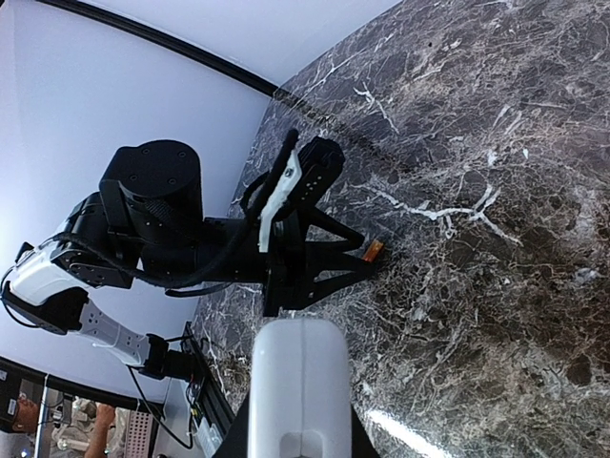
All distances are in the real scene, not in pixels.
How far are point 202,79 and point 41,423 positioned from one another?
3.920 ft

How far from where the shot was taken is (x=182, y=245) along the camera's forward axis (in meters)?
0.236

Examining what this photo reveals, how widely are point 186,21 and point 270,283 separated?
0.786m

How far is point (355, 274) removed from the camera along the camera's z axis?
0.959ft

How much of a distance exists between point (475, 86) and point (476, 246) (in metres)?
0.157

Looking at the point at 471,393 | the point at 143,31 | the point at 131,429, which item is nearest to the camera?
the point at 471,393

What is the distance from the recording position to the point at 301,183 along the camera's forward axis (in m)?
0.225

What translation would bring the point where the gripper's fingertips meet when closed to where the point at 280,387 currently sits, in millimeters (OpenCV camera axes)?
(-3, -27, -47)

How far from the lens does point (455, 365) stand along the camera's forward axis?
195 mm

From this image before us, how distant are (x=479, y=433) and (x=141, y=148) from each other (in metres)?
0.295

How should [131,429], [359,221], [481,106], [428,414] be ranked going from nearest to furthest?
[428,414] < [481,106] < [359,221] < [131,429]

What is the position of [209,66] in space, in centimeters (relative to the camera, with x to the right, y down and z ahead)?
(-25.1, -47.2, 84.4)

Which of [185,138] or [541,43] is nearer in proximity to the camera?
[541,43]

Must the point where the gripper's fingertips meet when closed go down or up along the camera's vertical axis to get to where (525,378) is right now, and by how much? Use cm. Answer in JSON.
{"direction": "down", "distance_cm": 3.7}

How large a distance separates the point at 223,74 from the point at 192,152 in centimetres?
79.6

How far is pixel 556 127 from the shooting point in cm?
17.5

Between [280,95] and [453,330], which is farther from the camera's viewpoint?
[280,95]

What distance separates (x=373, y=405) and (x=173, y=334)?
2.420 ft

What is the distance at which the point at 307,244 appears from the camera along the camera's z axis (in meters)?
0.265

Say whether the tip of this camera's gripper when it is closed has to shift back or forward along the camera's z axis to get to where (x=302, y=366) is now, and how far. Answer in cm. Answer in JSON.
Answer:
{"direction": "back", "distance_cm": 4.4}

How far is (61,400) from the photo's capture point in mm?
780

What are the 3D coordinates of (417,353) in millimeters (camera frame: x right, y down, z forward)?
(94, 95, 227)

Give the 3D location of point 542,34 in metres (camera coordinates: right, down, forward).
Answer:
(0.216, -0.170, 0.193)

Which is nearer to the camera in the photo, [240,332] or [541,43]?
[541,43]

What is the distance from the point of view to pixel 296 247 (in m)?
0.259

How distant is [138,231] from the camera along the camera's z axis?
0.219 m

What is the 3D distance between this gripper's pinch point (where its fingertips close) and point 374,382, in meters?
0.189
